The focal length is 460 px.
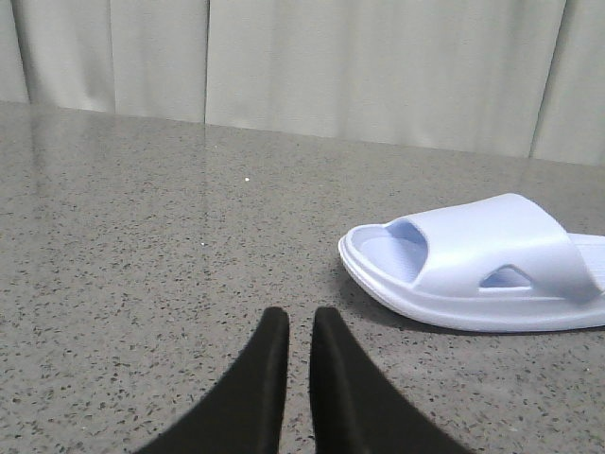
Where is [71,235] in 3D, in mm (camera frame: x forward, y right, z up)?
(322, -159, -18)

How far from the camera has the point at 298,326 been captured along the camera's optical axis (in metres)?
0.255

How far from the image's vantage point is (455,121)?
611 mm

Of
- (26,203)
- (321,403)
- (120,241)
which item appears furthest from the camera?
(26,203)

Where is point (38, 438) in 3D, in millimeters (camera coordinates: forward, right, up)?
(179, -101, -87)

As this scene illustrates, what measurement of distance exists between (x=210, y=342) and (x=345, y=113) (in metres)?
0.436

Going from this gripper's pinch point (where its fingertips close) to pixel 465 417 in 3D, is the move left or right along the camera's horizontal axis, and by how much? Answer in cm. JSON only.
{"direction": "right", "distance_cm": 7.3}

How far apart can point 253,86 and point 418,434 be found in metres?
0.571

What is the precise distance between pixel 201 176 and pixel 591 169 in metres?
0.490

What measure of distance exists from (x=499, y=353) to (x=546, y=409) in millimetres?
38

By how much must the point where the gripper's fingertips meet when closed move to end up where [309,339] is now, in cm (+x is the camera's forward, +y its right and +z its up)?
(13.1, 0.4, -3.6)

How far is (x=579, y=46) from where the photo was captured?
1.860 feet

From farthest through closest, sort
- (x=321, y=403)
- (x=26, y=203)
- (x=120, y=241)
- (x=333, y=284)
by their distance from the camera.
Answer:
(x=26, y=203) > (x=120, y=241) > (x=333, y=284) > (x=321, y=403)

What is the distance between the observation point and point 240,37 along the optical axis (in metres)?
0.576

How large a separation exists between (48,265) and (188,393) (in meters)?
0.140

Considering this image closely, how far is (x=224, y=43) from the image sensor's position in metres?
0.580

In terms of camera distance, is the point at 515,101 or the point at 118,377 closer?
the point at 118,377

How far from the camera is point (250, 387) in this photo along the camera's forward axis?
0.253ft

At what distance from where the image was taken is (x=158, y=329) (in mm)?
242

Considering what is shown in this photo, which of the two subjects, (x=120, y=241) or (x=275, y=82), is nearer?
(x=120, y=241)

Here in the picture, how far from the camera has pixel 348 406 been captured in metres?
0.073

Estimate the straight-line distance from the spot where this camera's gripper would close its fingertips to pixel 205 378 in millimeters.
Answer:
116

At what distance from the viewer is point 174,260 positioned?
0.304 metres

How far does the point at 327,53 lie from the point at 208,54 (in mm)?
149

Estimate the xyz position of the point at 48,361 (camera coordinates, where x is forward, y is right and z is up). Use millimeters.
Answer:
(215, -116, -70)

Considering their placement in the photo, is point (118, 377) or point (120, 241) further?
point (120, 241)

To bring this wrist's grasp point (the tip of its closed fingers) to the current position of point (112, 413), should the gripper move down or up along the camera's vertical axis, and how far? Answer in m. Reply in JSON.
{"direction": "down", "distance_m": 0.051}
